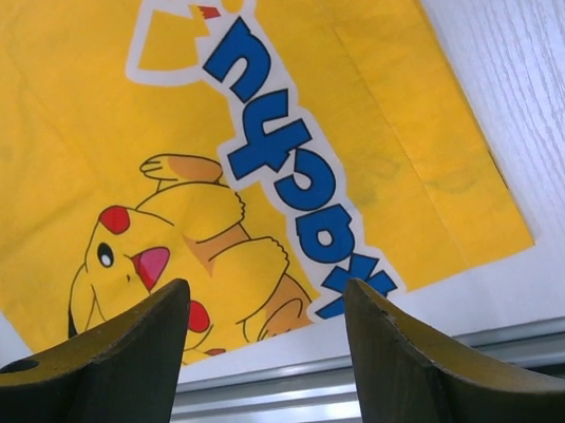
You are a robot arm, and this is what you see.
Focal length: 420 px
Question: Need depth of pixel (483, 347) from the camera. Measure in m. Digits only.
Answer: 0.324

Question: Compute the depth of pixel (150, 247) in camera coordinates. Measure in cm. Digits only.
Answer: 37.6

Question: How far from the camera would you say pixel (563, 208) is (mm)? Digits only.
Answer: 261

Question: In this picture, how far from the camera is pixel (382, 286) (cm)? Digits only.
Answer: 32.0

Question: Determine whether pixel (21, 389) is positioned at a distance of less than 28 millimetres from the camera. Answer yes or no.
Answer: No.

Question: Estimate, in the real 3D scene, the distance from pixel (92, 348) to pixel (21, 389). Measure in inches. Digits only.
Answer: 1.3

